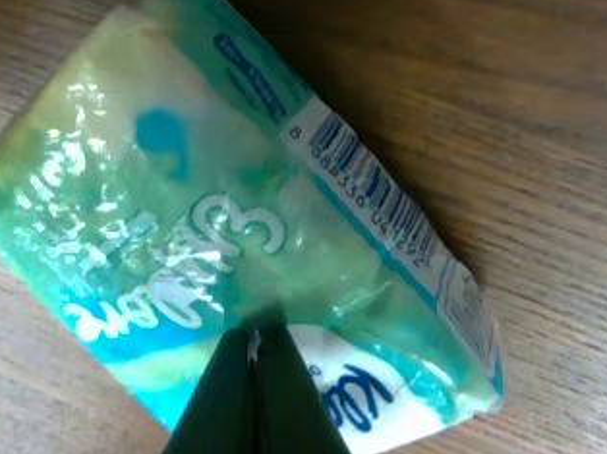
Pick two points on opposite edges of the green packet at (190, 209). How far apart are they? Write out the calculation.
Real span ≈ 7.5 cm
Edges: (58, 74), (415, 439)
Span in the image = √((415 - 58)² + (439 - 74)²) = 511 px
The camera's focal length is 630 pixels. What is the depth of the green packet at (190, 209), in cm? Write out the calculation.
Distance from the camera = focal length × real span / span in the image = 630 × 7.5 / 511 = 9.2 cm
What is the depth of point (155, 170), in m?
0.086
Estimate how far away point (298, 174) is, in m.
0.085
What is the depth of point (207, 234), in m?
0.087
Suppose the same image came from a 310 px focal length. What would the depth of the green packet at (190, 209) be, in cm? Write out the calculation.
Distance from the camera = focal length × real span / span in the image = 310 × 7.5 / 511 = 4.5 cm
